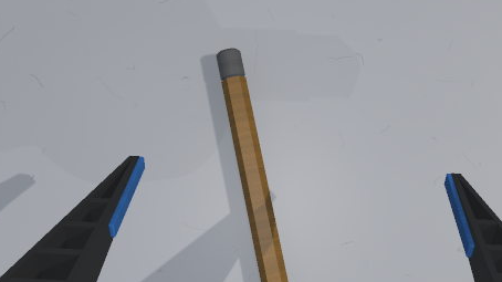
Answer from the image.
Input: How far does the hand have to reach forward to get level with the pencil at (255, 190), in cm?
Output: Still 2.9 centimeters.
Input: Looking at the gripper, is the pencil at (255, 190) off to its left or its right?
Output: Going by the photo, left.
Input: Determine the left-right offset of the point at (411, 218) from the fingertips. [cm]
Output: 4.5 centimeters to the right or so.
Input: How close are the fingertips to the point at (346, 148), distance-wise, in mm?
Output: The fingertips are 61 millimeters from the point at (346, 148).
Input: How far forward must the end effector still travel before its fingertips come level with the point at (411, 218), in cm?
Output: 3.3 centimeters along the approach axis.
